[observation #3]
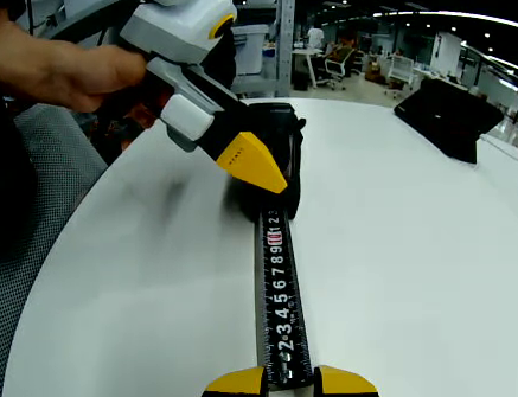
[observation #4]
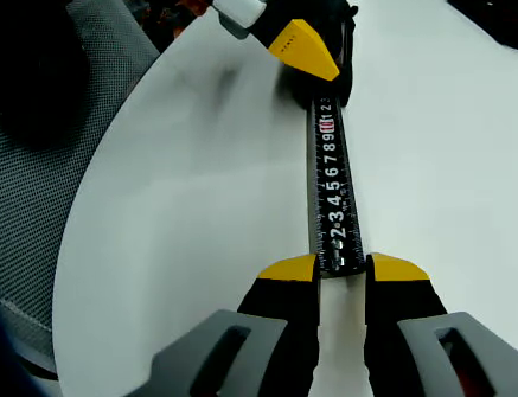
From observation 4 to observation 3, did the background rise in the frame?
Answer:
No.
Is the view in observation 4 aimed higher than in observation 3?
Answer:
No.
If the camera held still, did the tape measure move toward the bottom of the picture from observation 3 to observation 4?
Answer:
No.
